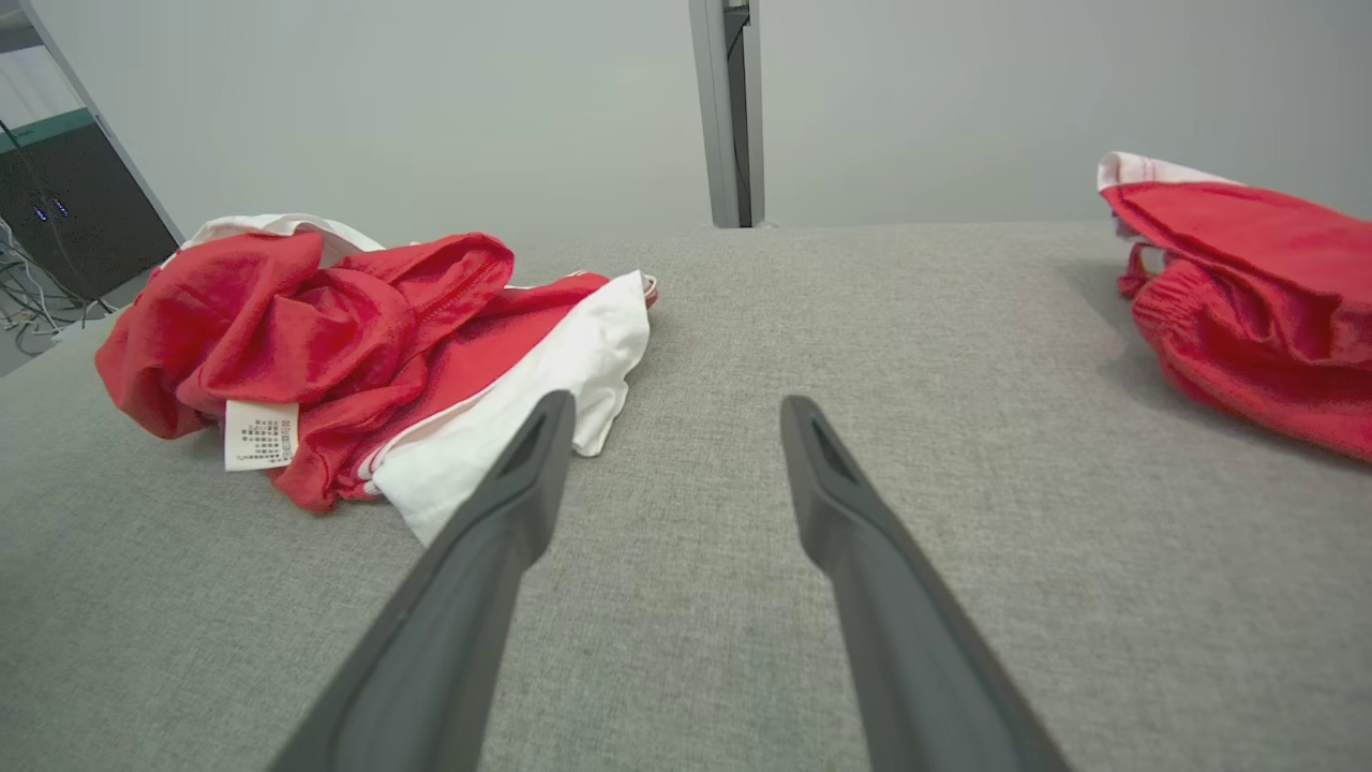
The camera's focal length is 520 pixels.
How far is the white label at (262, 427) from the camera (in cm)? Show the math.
True size ≈ 2.7 cm
Endpoints: (262, 403), (262, 469)
Size in pixels = 469 − 403 = 66 px
Depth = focal length × true size ÷ size in pixels = 520 × 2.7 ÷ 66 = 21.3 cm
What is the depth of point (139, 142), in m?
0.810
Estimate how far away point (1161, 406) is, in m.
0.193
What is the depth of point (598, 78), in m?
0.617
